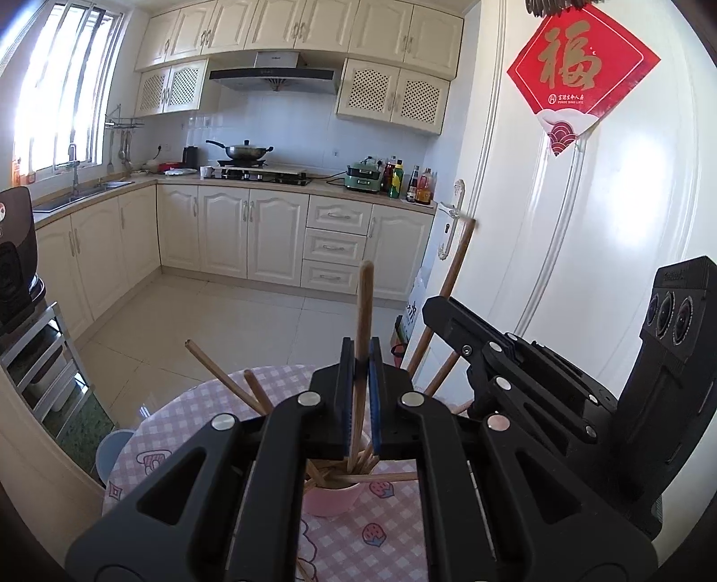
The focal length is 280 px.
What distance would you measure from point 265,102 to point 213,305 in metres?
1.613

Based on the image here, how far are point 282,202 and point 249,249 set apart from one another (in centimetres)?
41.3

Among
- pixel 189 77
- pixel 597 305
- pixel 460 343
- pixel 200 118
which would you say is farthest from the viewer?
pixel 200 118

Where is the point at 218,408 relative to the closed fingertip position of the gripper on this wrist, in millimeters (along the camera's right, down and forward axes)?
(-201, 153, 189)

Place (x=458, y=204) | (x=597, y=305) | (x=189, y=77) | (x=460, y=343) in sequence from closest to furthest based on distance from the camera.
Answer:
1. (x=460, y=343)
2. (x=597, y=305)
3. (x=458, y=204)
4. (x=189, y=77)

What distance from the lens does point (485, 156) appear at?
0.628 metres

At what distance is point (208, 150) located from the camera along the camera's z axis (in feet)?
6.320

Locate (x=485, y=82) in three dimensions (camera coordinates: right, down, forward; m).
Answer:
(0.352, -0.546, 0.579)

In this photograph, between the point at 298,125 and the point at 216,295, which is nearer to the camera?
the point at 216,295

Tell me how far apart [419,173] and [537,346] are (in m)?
1.831

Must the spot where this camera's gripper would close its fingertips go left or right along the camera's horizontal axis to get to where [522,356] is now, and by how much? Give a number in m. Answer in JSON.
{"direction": "right", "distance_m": 0.085}

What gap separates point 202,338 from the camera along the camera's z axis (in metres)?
1.348

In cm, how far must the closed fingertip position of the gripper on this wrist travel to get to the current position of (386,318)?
175.2

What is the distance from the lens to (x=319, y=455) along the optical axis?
6.6cm

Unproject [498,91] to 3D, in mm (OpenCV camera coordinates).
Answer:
(365, -488, 545)

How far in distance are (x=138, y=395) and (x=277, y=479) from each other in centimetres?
140.3

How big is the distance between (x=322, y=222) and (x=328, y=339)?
2.392 ft

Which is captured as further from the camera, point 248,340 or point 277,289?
point 277,289

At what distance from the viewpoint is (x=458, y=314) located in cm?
13.5

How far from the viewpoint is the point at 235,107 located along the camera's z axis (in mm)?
1808

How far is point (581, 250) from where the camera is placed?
356 mm

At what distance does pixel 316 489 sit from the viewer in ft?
0.562

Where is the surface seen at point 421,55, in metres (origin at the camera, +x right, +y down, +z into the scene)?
(0.405, -1.488, 1.399)

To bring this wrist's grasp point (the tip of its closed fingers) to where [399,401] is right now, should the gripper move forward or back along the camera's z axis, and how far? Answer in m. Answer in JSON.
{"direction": "back", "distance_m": 0.054}

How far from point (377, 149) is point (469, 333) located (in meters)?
2.165

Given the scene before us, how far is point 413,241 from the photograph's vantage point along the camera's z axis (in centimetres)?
180.5
